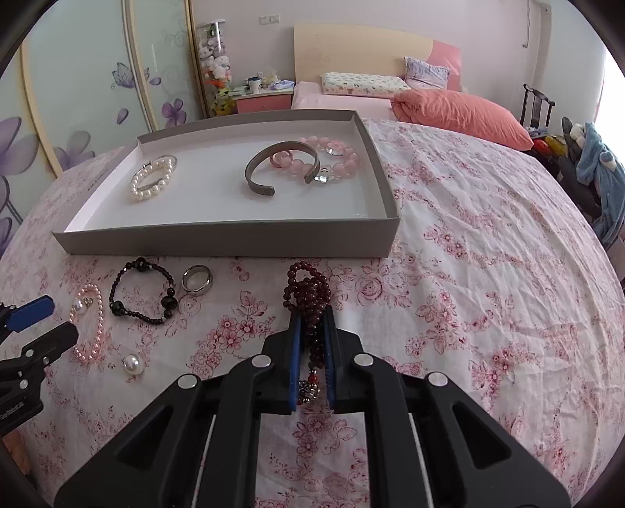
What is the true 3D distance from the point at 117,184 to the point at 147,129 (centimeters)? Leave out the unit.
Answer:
139.9
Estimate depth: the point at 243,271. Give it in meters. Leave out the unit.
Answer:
0.151
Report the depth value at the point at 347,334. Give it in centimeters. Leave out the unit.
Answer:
9.4
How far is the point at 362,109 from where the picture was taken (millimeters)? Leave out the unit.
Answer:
1211
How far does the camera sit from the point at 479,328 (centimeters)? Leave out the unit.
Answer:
11.9
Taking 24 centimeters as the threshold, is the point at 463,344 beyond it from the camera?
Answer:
No.
